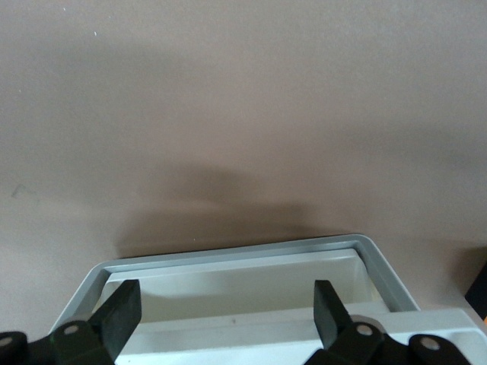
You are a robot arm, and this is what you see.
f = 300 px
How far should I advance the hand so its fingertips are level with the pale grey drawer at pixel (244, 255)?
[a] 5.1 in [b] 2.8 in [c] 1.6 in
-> a
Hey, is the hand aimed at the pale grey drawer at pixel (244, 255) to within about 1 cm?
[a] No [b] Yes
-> a
